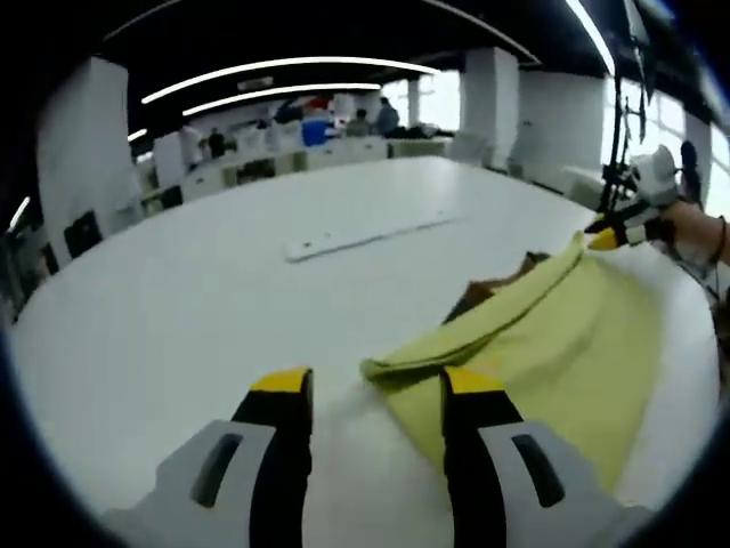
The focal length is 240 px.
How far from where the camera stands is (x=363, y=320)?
198 mm

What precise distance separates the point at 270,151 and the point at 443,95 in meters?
4.248

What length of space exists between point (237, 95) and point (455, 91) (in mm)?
4933

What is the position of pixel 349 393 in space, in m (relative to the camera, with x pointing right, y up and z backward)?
(-0.016, -0.080, -0.141)

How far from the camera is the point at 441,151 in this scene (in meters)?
2.359

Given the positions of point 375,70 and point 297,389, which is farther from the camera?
point 375,70

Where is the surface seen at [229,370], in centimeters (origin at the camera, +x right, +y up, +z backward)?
(-11.1, -7.8, -15.0)

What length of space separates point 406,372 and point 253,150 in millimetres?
2168

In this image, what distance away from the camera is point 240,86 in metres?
3.822

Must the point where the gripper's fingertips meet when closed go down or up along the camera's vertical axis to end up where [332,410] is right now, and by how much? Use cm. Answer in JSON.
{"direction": "down", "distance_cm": 3.7}

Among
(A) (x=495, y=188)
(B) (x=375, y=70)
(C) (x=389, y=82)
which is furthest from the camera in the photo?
(C) (x=389, y=82)

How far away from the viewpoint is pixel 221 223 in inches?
16.32

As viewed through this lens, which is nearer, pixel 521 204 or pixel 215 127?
pixel 521 204

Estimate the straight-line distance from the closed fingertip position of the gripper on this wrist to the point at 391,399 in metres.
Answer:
0.033

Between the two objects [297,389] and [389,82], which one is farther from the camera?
[389,82]

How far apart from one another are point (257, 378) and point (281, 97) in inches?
252.48

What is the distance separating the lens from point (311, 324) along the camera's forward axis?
194 millimetres

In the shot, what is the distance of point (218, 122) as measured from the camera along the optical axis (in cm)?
408.9

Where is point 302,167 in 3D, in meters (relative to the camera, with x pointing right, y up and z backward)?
(-0.698, 0.986, -2.154)

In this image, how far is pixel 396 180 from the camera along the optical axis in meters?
0.591

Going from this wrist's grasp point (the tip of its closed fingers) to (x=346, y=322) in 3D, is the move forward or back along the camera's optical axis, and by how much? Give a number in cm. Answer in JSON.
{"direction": "forward", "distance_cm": 7.2}

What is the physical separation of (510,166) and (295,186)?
3.272 meters

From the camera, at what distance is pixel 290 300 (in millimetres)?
221

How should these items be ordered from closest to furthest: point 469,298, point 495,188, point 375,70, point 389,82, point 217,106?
point 469,298 → point 495,188 → point 217,106 → point 375,70 → point 389,82

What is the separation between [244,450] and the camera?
4.7 centimetres

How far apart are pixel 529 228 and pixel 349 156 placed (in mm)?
2036

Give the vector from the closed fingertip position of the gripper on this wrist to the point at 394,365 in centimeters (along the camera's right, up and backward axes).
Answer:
(1.5, -0.9, -1.6)
